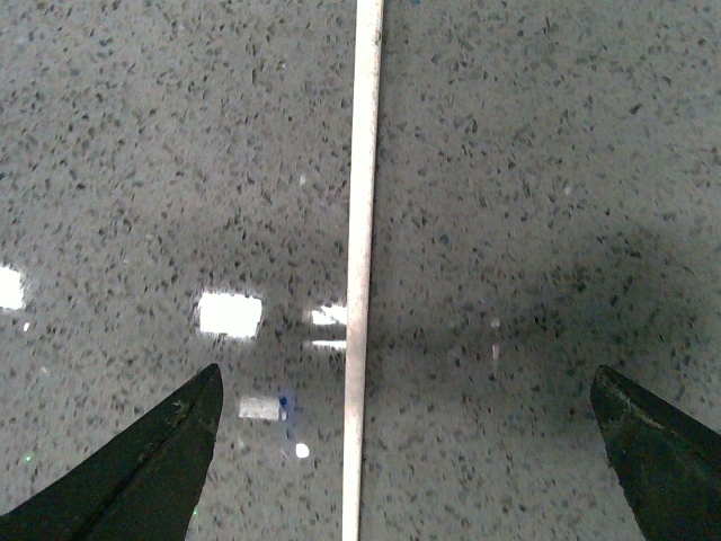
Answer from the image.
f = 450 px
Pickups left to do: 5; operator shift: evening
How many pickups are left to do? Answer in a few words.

5 pickups

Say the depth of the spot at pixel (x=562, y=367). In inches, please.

5.3 inches.

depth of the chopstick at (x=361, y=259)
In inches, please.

5.3 inches.

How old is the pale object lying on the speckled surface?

I can't tell its age from the photo.

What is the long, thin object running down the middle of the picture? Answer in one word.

Stick

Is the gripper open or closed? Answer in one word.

Open

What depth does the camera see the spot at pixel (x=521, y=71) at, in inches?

4.9 inches.

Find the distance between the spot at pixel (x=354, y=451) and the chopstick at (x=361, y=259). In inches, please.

2.4 inches.

